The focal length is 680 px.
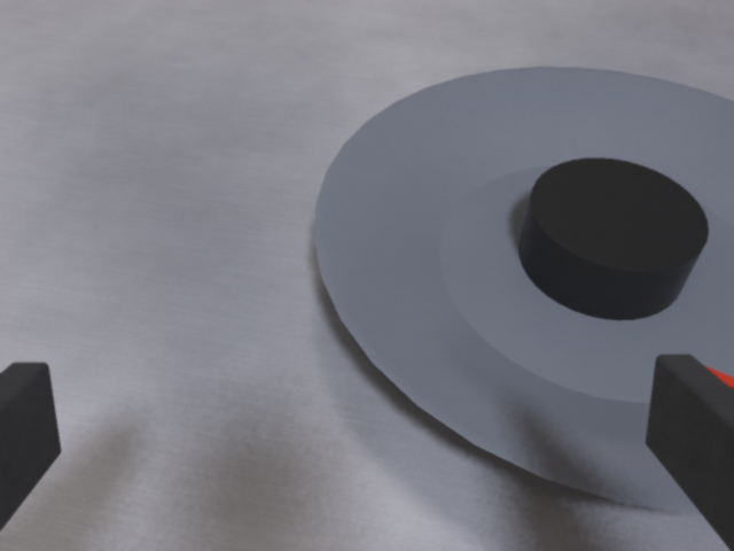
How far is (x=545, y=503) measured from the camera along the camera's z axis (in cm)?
17.9

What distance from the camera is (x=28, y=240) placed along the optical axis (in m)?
0.244

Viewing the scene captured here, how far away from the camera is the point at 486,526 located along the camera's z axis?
0.174m

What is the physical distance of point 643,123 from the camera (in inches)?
10.94

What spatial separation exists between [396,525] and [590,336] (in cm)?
8.6

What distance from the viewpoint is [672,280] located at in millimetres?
208

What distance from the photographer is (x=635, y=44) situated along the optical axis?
13.93 inches

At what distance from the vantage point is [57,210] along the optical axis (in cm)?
25.5

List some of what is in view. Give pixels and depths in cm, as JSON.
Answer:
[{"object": "cylinder", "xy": [610, 238], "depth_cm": 21.1}, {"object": "plate", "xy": [470, 292], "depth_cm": 22.5}]

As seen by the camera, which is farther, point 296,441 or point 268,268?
point 268,268

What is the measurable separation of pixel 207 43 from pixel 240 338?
194 mm

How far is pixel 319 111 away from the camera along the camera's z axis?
0.304 meters

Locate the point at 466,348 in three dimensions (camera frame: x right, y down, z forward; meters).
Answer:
(0.030, 0.022, 0.204)

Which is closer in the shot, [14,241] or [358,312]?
[358,312]

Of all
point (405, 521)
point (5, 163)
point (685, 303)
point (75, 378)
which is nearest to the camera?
point (405, 521)

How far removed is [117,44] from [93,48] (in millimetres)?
12

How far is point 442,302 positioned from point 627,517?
0.081 meters

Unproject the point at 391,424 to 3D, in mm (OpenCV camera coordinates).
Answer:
(7, 42, 194)
